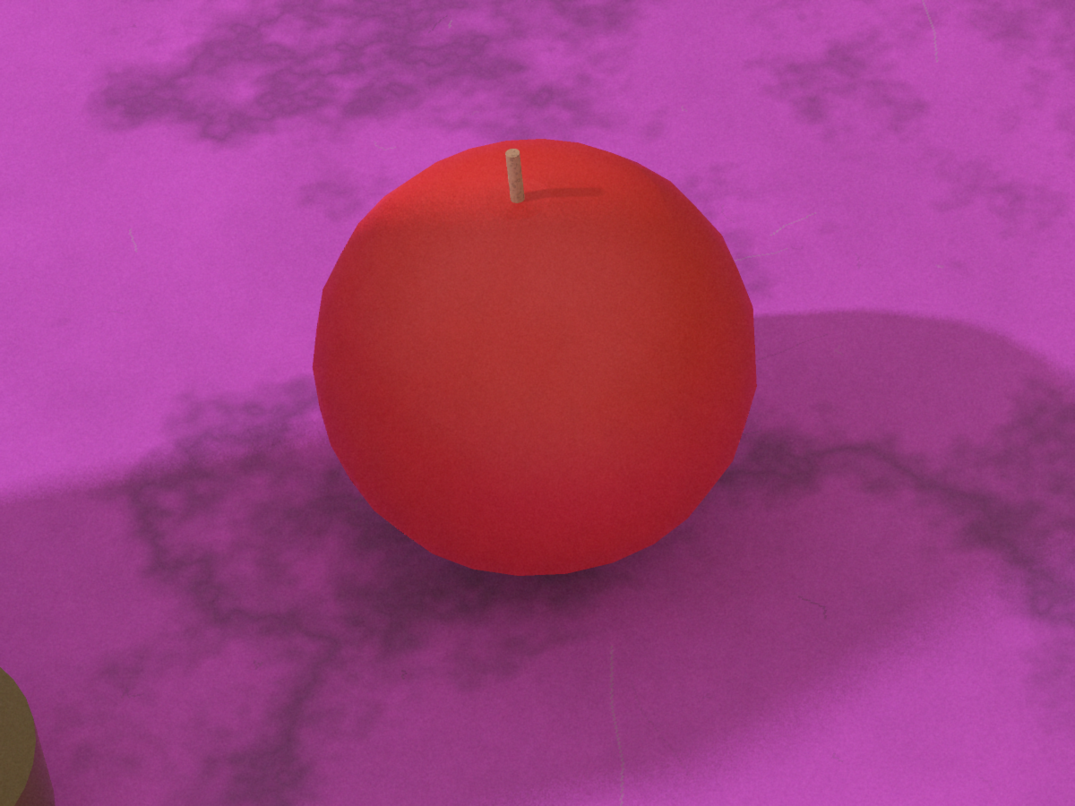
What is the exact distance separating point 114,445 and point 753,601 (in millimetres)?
135

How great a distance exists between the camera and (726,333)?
1.879ft

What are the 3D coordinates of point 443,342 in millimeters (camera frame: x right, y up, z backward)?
(-16, 10, -558)

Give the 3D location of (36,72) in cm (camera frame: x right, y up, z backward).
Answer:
(-11.4, 7.5, -73.8)

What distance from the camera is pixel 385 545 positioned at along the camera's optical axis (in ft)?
2.019

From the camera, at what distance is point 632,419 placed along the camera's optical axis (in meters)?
0.560

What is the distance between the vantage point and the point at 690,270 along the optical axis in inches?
22.43

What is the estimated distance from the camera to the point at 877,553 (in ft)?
1.979

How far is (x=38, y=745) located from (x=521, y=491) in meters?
0.095

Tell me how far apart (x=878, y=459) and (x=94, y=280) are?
173 millimetres

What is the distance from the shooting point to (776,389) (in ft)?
2.095

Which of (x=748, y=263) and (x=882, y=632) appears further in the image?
(x=748, y=263)

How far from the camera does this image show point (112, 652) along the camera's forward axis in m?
0.601

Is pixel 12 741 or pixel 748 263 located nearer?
pixel 12 741

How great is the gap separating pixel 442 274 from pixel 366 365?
2.1cm

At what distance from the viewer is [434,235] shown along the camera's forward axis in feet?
1.861

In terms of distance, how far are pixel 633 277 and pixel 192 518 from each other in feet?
0.374

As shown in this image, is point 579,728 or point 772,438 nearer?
point 579,728

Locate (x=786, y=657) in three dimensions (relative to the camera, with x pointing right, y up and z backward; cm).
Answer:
(4.5, -4.6, -58.6)

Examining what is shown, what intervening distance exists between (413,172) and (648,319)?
15.0 centimetres

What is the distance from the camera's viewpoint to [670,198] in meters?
0.581
